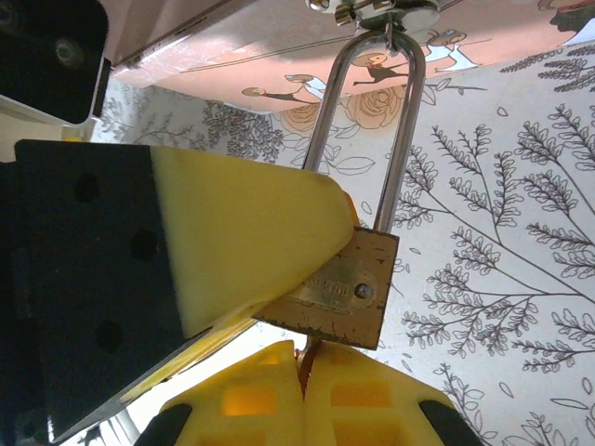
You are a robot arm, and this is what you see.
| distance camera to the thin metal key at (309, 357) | 80 mm. |
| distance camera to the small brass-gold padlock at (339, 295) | 77 mm. |
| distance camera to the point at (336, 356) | 80 mm. |
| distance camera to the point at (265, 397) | 72 mm. |
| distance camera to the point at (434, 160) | 144 mm. |
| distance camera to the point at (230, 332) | 82 mm. |
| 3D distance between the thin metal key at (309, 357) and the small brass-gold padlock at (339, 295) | 16 mm. |
